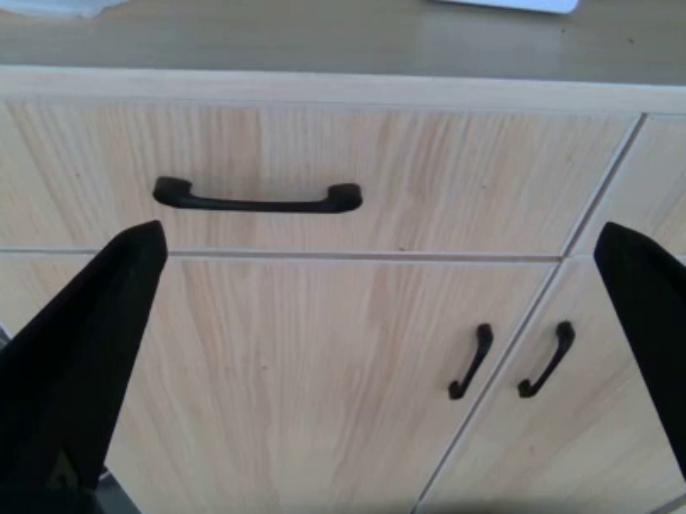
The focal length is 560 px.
Tell me how far into the scene the cupboard doors near [309, 406] sits, measured from the camera. I need it in m. Reply in plain English.
Depth: 0.575 m.

camera to pixel [683, 138] longer than camera to pixel [401, 394]?
no

Pixel [381, 75] — depth (m)? Reply in plain English.
0.281 m from the camera.

